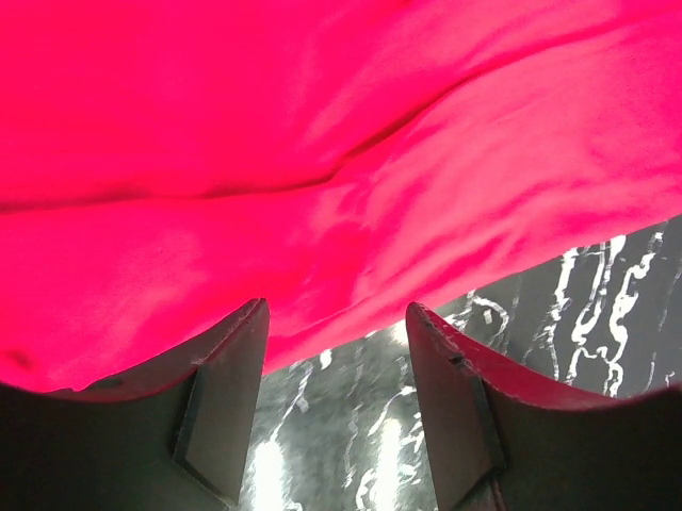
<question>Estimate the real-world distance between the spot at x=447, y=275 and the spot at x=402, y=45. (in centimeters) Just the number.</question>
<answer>13.7</answer>
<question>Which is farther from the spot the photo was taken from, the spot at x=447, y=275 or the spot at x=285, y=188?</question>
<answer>spot at x=447, y=275</answer>
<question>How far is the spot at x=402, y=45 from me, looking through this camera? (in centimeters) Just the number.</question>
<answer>21.6</answer>
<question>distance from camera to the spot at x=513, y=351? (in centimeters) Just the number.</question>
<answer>31.4</answer>
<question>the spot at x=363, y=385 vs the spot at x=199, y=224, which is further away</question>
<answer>spot at x=363, y=385</answer>
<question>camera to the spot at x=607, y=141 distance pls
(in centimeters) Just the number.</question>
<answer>28.4</answer>
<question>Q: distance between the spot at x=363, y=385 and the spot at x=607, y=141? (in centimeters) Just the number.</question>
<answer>23.7</answer>
